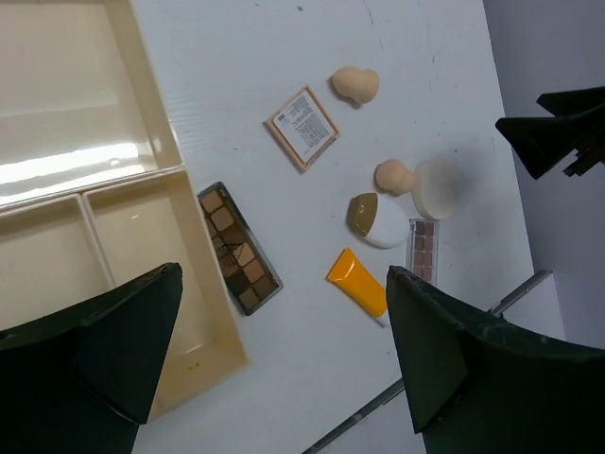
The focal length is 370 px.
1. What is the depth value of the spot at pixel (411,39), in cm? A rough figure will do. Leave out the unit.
52
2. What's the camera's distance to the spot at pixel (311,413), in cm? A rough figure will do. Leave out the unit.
42
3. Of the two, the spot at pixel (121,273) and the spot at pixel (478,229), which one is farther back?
spot at pixel (478,229)
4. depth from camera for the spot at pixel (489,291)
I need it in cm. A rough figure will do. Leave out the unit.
61
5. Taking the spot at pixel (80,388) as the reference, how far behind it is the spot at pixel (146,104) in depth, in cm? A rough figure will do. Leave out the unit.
21
